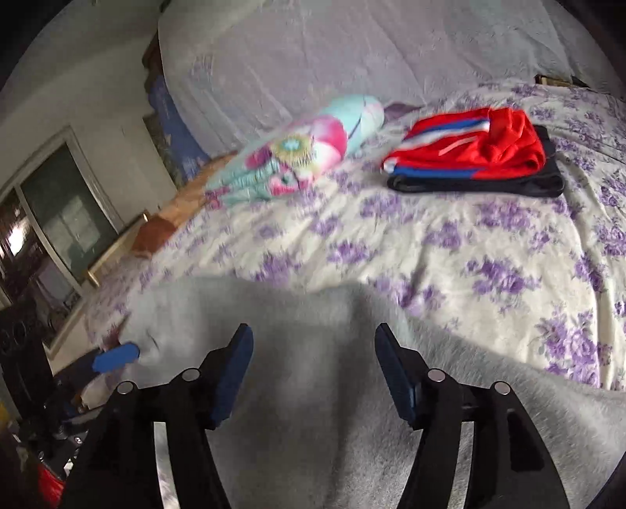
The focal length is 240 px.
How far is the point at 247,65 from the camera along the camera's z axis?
0.62m

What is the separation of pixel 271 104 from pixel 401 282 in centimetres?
84.6

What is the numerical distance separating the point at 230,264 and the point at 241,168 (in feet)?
0.92

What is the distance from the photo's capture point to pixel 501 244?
0.17m

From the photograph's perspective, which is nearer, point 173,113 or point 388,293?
point 388,293

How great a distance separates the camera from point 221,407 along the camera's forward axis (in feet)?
0.22

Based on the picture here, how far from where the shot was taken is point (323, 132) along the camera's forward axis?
43.6cm

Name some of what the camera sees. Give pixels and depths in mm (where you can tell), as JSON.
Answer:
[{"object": "dark folded garment", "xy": [477, 184], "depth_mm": 230}, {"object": "pale lilac draped backing", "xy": [352, 47]}, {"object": "folded floral quilt", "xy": [297, 153], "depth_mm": 400}]

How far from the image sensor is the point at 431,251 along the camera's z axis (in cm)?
20.8

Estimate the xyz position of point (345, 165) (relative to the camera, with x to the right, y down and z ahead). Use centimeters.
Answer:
(6.3, -20.7, 46.4)

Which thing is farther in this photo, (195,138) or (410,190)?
(195,138)

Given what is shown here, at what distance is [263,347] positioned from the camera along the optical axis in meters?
0.17

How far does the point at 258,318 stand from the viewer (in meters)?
0.19

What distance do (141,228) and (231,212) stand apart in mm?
494

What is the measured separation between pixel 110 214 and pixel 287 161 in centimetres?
158.2

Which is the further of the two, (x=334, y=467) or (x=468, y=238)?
(x=468, y=238)

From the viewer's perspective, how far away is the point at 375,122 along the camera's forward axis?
54.6 cm

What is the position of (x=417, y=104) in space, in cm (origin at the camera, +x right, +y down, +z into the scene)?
(28.9, -45.6, 51.9)
